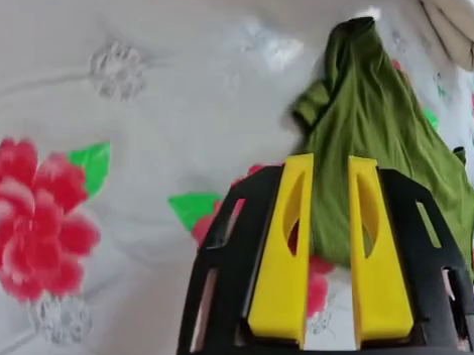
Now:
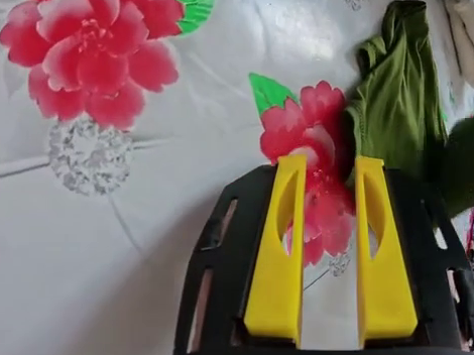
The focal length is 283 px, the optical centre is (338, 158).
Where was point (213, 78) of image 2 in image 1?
[132, 221]
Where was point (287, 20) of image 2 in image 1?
[194, 124]
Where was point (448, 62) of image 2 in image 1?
[430, 54]
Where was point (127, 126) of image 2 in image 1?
[77, 289]
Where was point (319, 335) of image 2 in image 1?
out of view
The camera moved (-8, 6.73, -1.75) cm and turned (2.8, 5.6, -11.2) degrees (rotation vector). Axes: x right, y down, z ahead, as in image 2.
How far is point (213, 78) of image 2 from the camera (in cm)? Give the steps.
In image 1: (132, 221)
Lens distortion: too large to triangulate
Depth by eye ≈ 15.5 cm
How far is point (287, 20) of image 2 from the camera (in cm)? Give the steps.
In image 1: (194, 124)
Lens distortion: too large to triangulate
Depth by eye ≈ 20.1 cm
